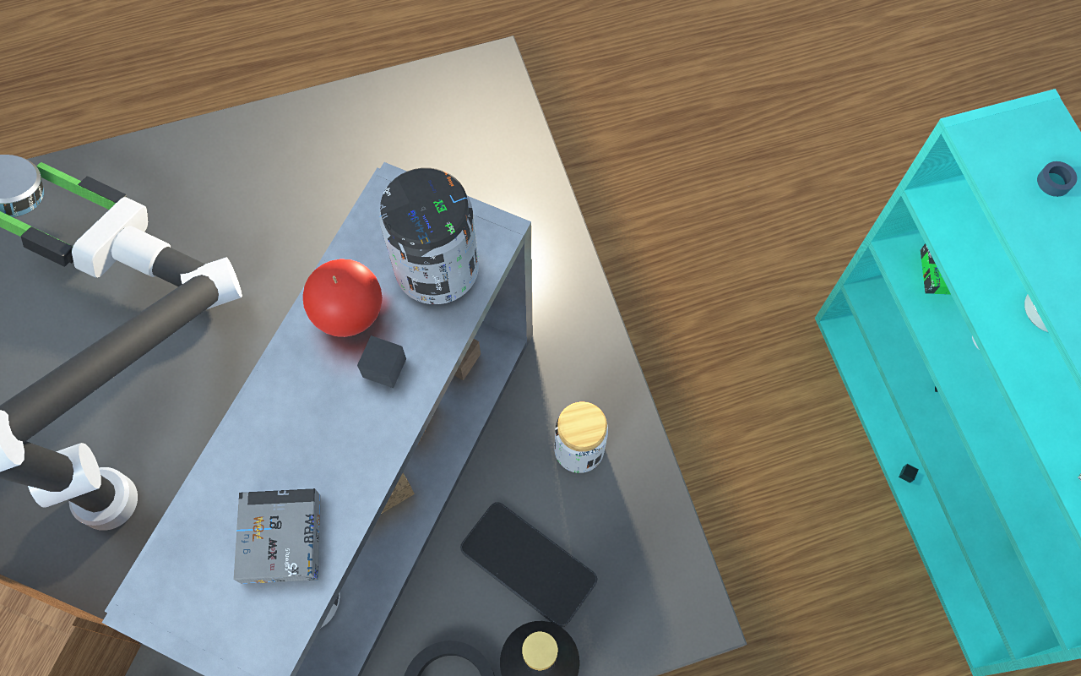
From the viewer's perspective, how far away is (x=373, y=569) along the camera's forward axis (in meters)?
1.141

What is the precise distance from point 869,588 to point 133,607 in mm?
1513

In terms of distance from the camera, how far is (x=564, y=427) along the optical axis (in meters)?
1.121

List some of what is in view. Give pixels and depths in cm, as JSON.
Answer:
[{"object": "phone", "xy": [529, 564], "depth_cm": 115.3}]

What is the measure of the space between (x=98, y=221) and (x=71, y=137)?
1.324 m

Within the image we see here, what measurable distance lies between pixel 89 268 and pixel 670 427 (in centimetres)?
123.6

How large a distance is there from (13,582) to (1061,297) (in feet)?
4.537

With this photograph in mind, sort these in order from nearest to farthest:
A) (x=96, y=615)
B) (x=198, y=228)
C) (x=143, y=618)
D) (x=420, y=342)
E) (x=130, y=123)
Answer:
(x=143, y=618) → (x=420, y=342) → (x=96, y=615) → (x=198, y=228) → (x=130, y=123)

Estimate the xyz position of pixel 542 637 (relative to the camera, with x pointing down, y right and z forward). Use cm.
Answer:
(25.3, 0.2, 83.9)

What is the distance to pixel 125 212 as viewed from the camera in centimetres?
123.9

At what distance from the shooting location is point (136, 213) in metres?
1.245

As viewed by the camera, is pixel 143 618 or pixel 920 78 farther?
pixel 920 78

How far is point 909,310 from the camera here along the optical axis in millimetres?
1777

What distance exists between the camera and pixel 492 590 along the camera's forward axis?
1.149 meters

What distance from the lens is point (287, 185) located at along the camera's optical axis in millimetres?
1360

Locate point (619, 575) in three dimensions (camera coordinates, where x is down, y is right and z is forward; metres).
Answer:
(0.276, 0.092, 1.156)

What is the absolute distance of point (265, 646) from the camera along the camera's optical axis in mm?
842
